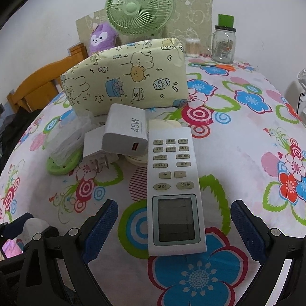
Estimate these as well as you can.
the remote control at pixel (175, 188) width (metres) ... 0.043
depth reading for the remote control at pixel (175, 188) (metres) ... 0.115
